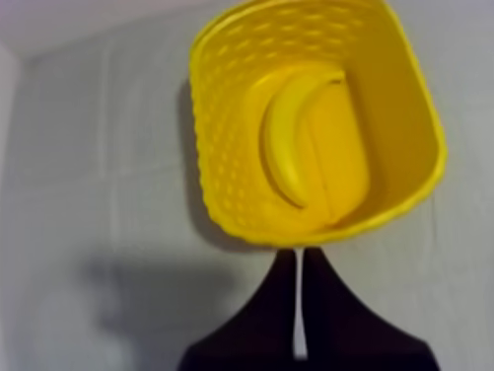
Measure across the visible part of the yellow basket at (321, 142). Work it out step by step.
Real span ~ 19.0 cm
Edge pixels: (195, 130), (433, 107)
Span in pixels = sqrt((433 - 195)**2 + (130 - 107)**2) = 239 px
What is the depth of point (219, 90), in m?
0.350
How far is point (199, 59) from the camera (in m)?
0.308
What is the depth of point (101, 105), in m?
0.427
